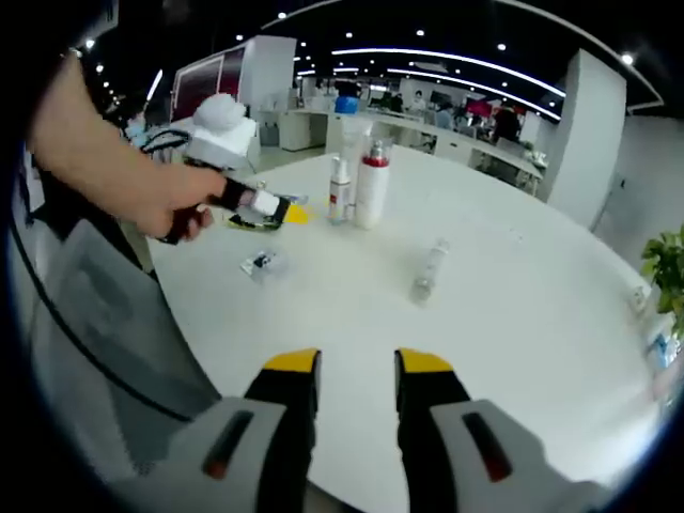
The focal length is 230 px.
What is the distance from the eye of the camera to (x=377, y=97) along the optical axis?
4.619 metres

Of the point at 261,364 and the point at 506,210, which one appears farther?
the point at 506,210

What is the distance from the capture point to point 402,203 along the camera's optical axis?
0.501 m

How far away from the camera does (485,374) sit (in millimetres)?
193

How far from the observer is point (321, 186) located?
53.9cm

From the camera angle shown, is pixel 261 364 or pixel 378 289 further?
pixel 378 289

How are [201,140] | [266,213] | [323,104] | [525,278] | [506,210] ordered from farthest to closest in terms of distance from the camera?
1. [323,104]
2. [506,210]
3. [525,278]
4. [266,213]
5. [201,140]

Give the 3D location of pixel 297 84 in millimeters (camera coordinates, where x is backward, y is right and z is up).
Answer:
(-4157, -1391, 3960)

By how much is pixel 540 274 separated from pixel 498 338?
23.3 cm

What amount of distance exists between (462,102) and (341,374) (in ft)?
18.995

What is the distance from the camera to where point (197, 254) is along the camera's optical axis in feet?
0.990

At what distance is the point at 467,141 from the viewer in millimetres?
2069

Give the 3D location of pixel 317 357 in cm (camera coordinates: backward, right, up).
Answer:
(-10.0, -1.9, -5.3)

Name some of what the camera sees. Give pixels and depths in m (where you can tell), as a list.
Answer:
- small clear bottle (426, 271)
- tall red-capped white bottle (371, 184): 0.344 m

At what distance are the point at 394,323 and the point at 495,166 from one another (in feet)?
10.869

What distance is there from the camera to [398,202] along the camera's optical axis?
50.3cm

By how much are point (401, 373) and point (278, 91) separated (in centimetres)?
498.2

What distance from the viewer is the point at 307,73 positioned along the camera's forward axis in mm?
4067
